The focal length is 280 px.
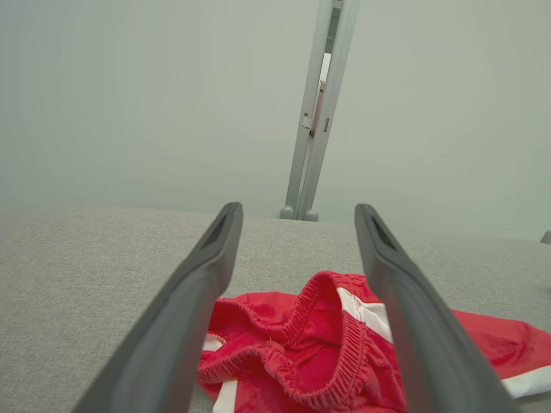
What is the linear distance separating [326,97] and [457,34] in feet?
1.158

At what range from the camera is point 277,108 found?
2.213 feet

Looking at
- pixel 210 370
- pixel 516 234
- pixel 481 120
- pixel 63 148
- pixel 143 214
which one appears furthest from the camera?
pixel 516 234

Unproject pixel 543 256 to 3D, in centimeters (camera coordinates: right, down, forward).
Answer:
(50.7, 9.5, 49.2)

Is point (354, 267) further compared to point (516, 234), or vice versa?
point (516, 234)

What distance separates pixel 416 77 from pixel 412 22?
0.408 ft

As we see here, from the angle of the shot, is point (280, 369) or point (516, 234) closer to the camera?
point (280, 369)

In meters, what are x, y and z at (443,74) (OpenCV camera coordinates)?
(0.424, -0.335, 0.667)

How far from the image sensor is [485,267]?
0.416 metres

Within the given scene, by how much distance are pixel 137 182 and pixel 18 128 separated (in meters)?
0.275

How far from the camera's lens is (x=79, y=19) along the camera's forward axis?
0.552 meters

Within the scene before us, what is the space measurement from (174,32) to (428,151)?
0.700 m

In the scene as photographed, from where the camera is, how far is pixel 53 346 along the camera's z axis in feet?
0.732

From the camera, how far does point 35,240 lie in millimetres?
338

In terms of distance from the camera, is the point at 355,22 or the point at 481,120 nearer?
the point at 355,22

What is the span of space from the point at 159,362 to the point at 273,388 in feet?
0.494

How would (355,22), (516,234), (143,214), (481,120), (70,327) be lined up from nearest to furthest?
(70,327) → (143,214) → (355,22) → (481,120) → (516,234)

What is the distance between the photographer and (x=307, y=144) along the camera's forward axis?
72.3 cm

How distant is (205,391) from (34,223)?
33.4 cm

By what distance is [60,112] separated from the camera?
626 mm

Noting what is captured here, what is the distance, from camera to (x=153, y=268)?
314mm

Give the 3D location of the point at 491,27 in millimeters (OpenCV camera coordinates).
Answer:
(531, -442, 627)

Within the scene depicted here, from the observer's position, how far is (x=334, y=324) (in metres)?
0.213
